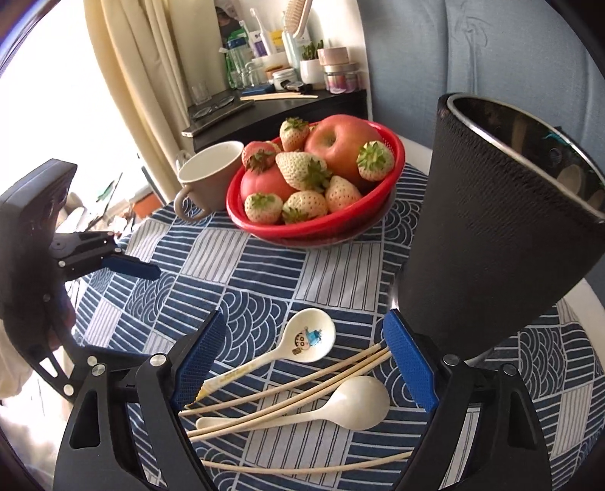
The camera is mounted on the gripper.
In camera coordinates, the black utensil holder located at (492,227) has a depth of 5.8 cm.
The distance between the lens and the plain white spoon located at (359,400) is 13.1 cm.
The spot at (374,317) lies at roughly 18.0 cm from the camera.
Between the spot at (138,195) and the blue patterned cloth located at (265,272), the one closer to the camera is the blue patterned cloth located at (265,272).
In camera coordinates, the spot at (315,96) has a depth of 37.3 cm.
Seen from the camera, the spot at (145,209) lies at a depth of 142.2 cm.
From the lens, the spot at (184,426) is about 14.1 cm away.
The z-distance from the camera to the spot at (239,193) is 23.2 cm.
